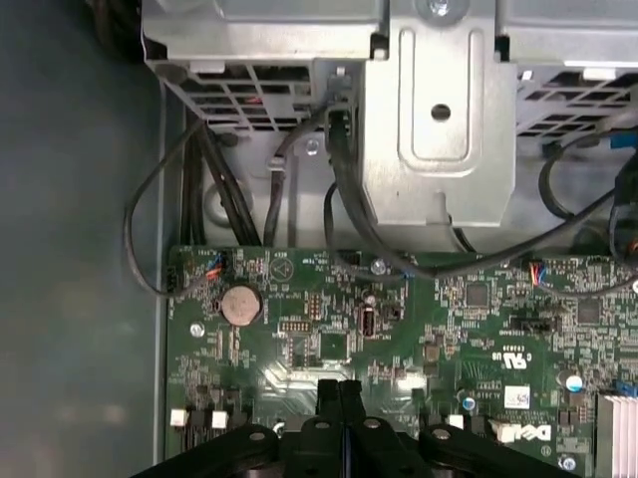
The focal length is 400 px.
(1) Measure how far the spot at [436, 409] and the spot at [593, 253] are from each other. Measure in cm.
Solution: 12.0 cm
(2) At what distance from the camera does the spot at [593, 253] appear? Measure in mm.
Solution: 213 mm
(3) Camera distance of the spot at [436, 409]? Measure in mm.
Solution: 204 mm
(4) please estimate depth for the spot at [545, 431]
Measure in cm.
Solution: 20.3 cm
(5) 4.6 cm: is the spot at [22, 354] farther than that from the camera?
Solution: yes
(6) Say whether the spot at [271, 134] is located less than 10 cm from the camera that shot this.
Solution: no
